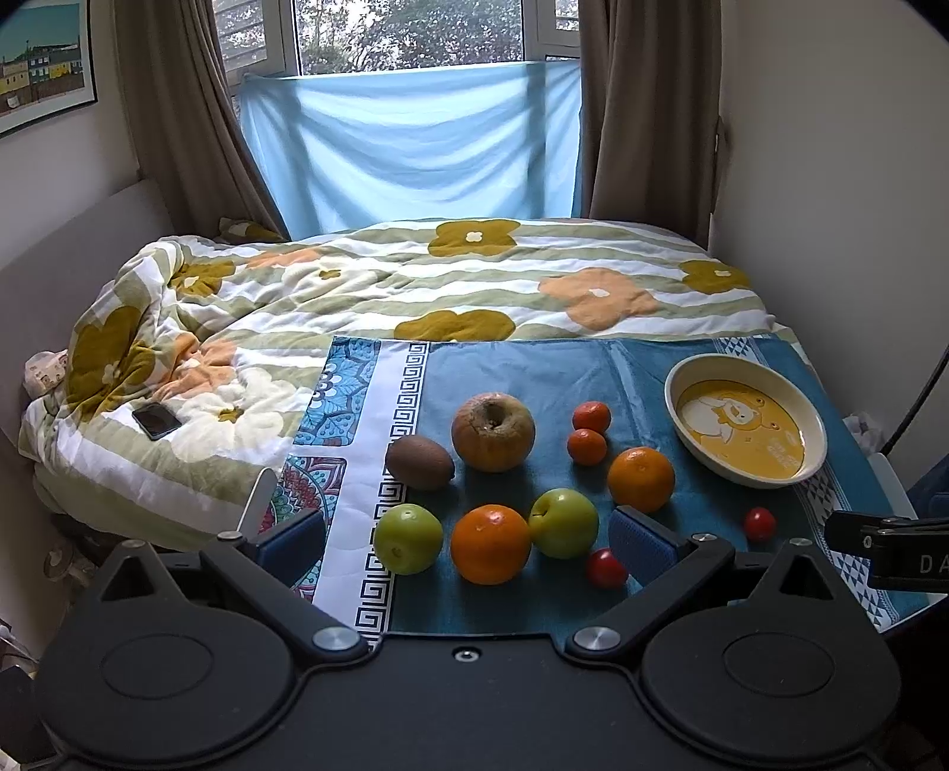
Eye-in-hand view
[INFO] the orange near column 492, row 537 distance from lens: 303 millimetres
[INFO] required jaw opening for the kiwi near column 416, row 461: 63 millimetres
[INFO] the orange near column 492, row 537 physical width: 58 millimetres
[INFO] sensor-to-flowered quilt near column 219, row 333 distance: 1009 millimetres
[INFO] nearer to lens (the green apple near column 564, row 520 / the kiwi near column 416, row 461): The green apple
